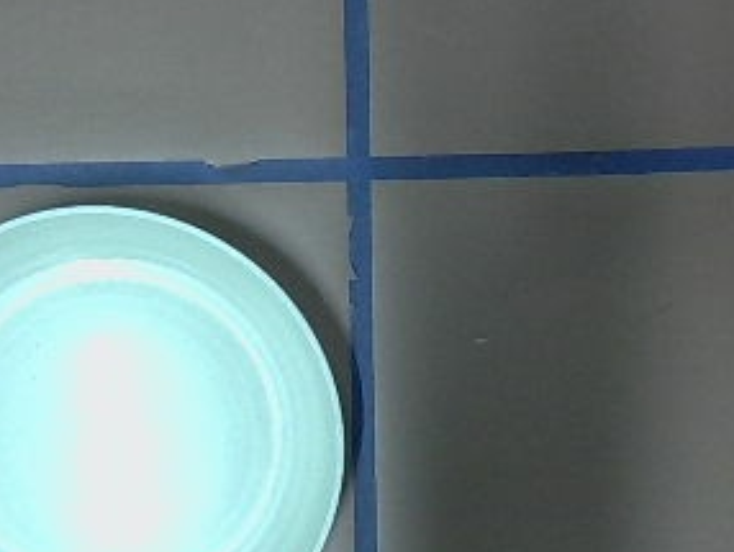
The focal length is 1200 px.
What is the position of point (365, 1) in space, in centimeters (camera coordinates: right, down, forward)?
(0.0, -11.1, 49.0)

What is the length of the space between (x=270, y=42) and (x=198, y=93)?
3.6cm

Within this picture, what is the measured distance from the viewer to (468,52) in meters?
0.492

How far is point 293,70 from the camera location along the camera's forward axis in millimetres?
493

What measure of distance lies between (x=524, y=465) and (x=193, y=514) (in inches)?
5.61

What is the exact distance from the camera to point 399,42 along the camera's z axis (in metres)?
0.492

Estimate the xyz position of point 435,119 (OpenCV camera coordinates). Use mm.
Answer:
(28, -64, 495)

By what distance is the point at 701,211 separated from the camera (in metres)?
0.499

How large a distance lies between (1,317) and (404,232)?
0.169 meters

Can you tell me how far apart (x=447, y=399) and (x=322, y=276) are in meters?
0.075

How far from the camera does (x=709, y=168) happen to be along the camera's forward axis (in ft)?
1.633

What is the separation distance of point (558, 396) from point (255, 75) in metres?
0.184

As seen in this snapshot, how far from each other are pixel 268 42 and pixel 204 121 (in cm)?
4.1

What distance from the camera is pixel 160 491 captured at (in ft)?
1.656

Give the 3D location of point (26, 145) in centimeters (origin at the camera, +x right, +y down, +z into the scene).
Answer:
(-13.9, -5.3, 49.6)

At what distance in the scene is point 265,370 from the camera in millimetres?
495

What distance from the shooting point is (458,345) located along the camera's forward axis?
1.656 ft

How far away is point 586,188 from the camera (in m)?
0.498
